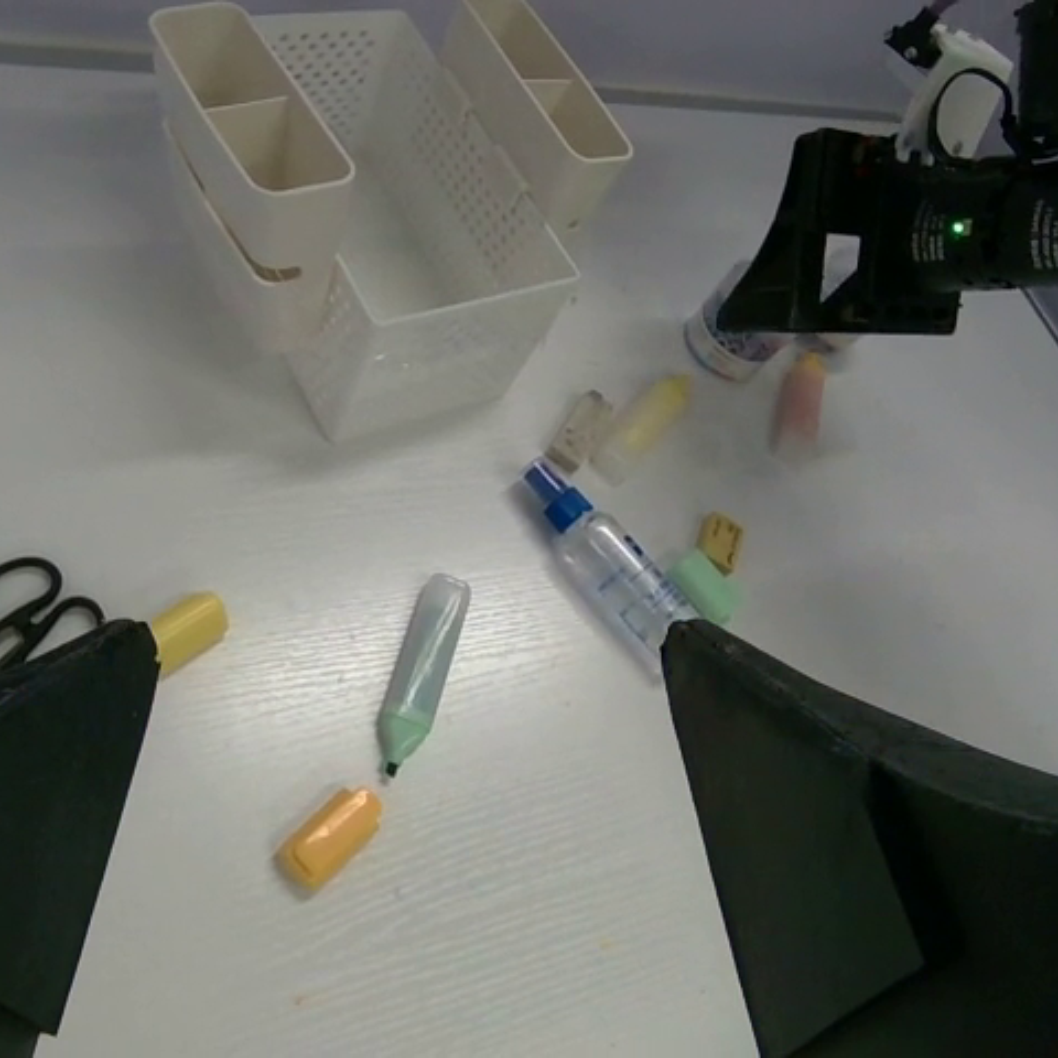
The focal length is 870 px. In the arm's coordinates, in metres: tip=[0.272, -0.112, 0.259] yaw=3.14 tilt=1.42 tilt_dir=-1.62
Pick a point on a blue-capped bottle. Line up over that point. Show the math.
Blue-capped bottle: at (602, 560)
Going straight down, the gripper lands at: (255, 866)
Gap right in the image ≈ 0.163 m
Gap up in the image ≈ 0.156 m
Image right, in the arm's axes = (cos(yaw), sin(yaw)) = (cos(3.14), sin(3.14)) = (-1.000, 0.002)
Image up, in the arm's axes = (-sin(yaw), cos(yaw)) = (-0.002, -1.000)
Move = gap right × image right + gap up × image up = 0.163 × (-1.000, 0.002) + 0.156 × (-0.002, -1.000) = (-0.163, -0.156) m
Target = tip + move = (0.272, -0.112) + (-0.163, -0.156) = (0.109, -0.268) m
Distance to move = √((-0.163)² + (-0.156)²) = 0.226 m
Lined up already (within 0.02 m)? 0.226 ≥ 0.02, so no
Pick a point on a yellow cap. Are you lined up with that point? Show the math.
Yellow cap: at (192, 627)
Going straight down, the gripper lands at: (255, 866)
Gap right in the image ≈ -0.038 m
Gap up in the image ≈ 0.095 m
Image right, in the arm's axes = (cos(yaw), sin(yaw)) = (cos(3.14), sin(3.14)) = (-1.000, 0.002)
Image up, in the arm's axes = (-sin(yaw), cos(yaw)) = (-0.002, -1.000)
Move = gap right × image right + gap up × image up = -0.038 × (-1.000, 0.002) + 0.095 × (-0.002, -1.000) = (0.038, -0.095) m
Target = tip + move = (0.272, -0.112) + (0.038, -0.095) = (0.310, -0.207) m
Distance to move = √(0.038² + (-0.095)²) = 0.102 m
Lined up (within 0.02 m)? 0.102 ≥ 0.02, so no
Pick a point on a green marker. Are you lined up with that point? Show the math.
Green marker: at (426, 655)
Going straight down, the gripper lands at: (255, 866)
Gap right in the image ≈ 0.070 m
Gap up in the image ≈ 0.096 m
Image right, in the arm's axes = (cos(yaw), sin(yaw)) = (cos(3.14), sin(3.14)) = (-1.000, 0.002)
Image up, in the arm's axes = (-sin(yaw), cos(yaw)) = (-0.002, -1.000)
Move = gap right × image right + gap up × image up = 0.070 × (-1.000, 0.002) + 0.096 × (-0.002, -1.000) = (-0.070, -0.096) m
Target = tip + move = (0.272, -0.112) + (-0.070, -0.096) = (0.202, -0.208) m
Distance to move = √((-0.070)² + (-0.096)²) = 0.119 m
Lined up (within 0.02 m)? 0.119 ≥ 0.02, so no
